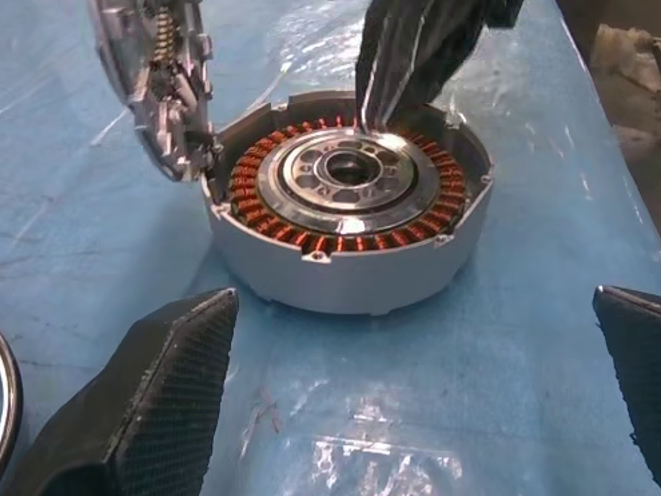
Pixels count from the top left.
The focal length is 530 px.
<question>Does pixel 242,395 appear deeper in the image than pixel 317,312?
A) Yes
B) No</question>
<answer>B</answer>
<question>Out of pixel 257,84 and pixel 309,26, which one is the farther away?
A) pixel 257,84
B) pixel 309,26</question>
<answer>B</answer>
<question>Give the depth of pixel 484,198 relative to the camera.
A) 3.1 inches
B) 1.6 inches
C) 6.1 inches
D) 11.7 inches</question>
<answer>C</answer>
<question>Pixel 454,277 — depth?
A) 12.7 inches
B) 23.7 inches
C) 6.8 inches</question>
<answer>C</answer>
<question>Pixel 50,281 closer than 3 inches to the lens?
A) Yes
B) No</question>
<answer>B</answer>
